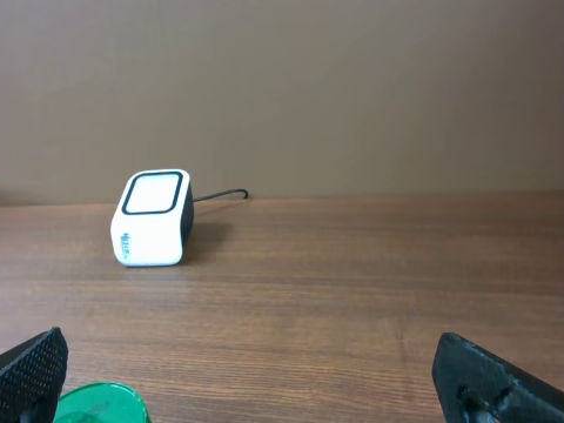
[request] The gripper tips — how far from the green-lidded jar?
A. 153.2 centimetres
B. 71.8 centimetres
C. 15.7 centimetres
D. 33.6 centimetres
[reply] C
